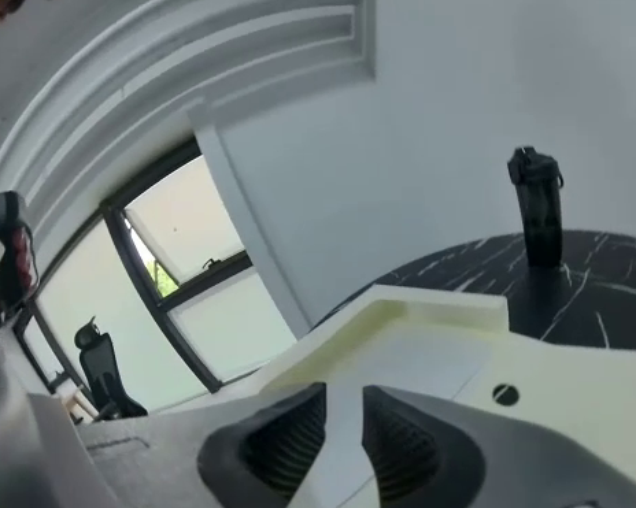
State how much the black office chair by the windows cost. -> I can't tell the chair's price from the photo.
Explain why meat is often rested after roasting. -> Resting helps the meat hold on to its juices when it is sliced.
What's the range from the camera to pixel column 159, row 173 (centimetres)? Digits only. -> 126.1
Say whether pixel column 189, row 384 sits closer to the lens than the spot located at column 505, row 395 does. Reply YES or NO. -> NO
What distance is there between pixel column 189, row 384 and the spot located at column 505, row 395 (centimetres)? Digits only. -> 218.9
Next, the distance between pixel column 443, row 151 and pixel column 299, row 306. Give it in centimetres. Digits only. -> 112.4
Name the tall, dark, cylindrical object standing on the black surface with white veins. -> A water bottle
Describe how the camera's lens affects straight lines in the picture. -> The wide-angle lens bends them, so the upper wall and ceiling edges look curved.
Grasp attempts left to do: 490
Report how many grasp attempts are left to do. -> 490 grasp attempts
